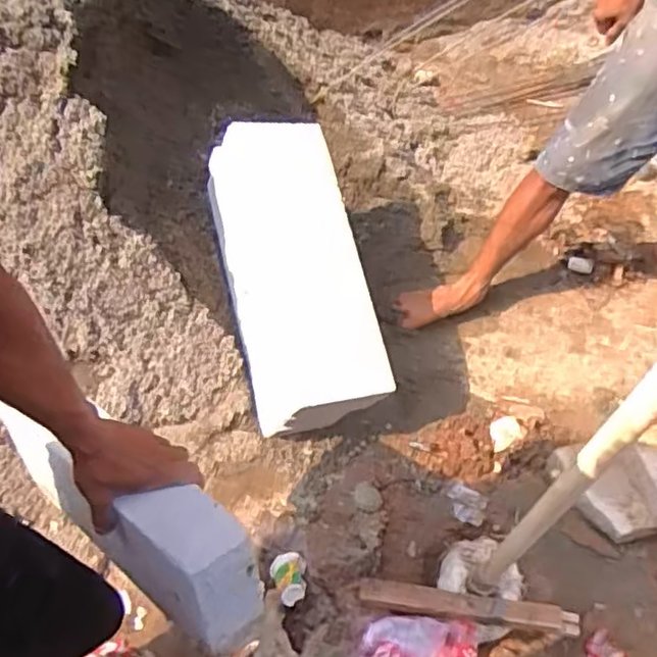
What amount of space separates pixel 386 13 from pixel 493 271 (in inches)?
31.35

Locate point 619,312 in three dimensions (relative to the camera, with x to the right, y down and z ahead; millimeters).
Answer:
(692, -38, 1562)

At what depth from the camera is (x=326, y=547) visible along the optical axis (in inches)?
49.33

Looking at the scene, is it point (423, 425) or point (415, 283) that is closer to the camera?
point (423, 425)

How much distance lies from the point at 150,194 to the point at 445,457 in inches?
31.88

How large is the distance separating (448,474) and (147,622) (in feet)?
2.104

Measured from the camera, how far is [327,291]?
132.7 cm

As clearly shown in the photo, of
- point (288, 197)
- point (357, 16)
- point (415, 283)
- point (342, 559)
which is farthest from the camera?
point (357, 16)

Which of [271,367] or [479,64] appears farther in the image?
[479,64]

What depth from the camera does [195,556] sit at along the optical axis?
25.23 inches

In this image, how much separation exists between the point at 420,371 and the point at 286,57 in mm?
817

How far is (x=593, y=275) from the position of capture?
1.606 m

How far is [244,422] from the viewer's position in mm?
1322

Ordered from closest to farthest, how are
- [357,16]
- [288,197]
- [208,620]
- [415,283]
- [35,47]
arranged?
1. [208,620]
2. [35,47]
3. [288,197]
4. [415,283]
5. [357,16]

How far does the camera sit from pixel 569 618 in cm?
112.2

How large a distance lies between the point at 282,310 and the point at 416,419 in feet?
1.230

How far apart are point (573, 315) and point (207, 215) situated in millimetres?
875

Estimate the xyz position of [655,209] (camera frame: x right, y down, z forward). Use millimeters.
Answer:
(836, -304, 1682)

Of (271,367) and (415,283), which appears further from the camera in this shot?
(415,283)

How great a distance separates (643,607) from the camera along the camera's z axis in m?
1.248

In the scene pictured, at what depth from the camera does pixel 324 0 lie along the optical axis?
1692mm

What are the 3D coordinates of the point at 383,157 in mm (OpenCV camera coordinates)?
(131, -410, 1576)

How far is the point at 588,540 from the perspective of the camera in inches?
51.31
